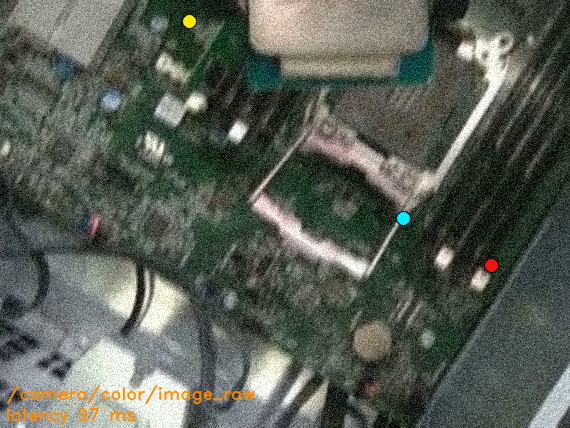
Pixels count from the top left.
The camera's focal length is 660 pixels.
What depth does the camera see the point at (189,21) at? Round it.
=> 0.33 m
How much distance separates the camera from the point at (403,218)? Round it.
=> 0.32 m
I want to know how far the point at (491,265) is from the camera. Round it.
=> 0.32 m
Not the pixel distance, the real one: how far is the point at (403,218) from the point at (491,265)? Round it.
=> 0.05 m
